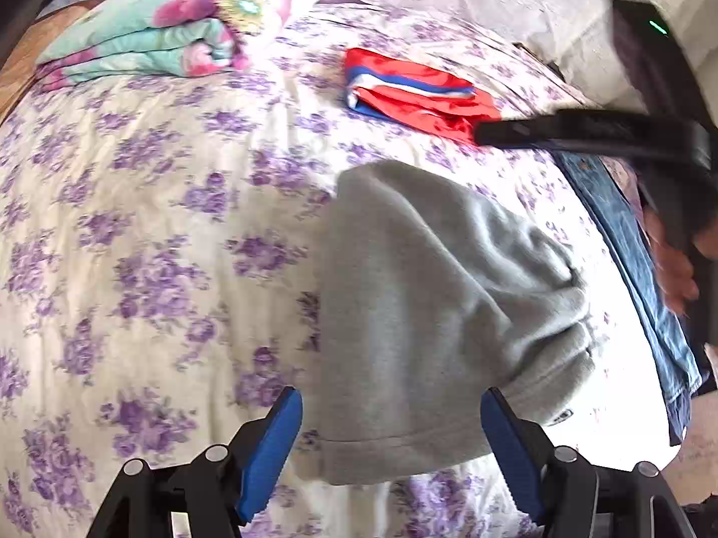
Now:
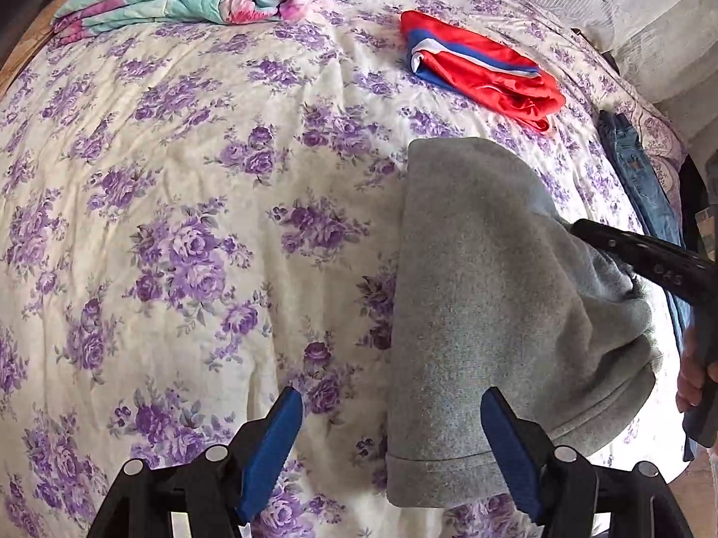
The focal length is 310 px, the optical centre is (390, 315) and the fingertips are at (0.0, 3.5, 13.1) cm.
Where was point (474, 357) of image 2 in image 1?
[385, 352]
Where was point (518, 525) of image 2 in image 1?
[475, 514]
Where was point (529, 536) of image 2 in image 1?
[491, 526]
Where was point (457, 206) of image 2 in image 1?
[366, 225]
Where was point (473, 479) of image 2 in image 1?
[391, 458]
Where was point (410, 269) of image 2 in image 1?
[329, 282]
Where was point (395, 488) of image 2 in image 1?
[328, 468]
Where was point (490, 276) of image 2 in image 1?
[395, 281]
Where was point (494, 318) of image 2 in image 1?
[403, 317]
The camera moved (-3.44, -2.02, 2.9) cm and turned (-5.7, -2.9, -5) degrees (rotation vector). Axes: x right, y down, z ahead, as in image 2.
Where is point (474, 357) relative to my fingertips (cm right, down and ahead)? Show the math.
In image 1: (385, 352)
Lens distortion: small
Without the rotation = (385, 352) rotated by (5.7, 2.9, 5) degrees = (399, 321)
Parallax in x = 399 - 474 = -75 px
Pixels from centre = 399 - 390 = 9 px
Depth = (focal length * move right - pixels from centre * move ahead) / parallax = (310 * (-3.44) - 9 * 2.9) / (-75) = (-1066.4 - 26.1) / (-75) = -1092.5 / (-75) = 14.6 cm
Right of the camera ≈ 4.1 cm
Down from the camera ≈ 2.1 cm
Offset = (right, down, depth) - fingertips = (4.1, 2.1, 14.6) - (0.0, 3.5, 13.1) = (4.1, -1.4, 1.5) cm
Between the fingers? no
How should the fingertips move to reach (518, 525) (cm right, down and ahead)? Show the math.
In image 1: (475, 514)
Lens distortion: too large to triangulate
Depth by eye ≈ 18.5 cm
Right of the camera ≈ 9.9 cm
Down from the camera ≈ 16.3 cm
Offset = (right, down, depth) - fingertips = (9.9, 16.3, 18.5) - (0.0, 3.5, 13.1) = (9.9, 12.8, 5.4) cm
Between the fingers? no
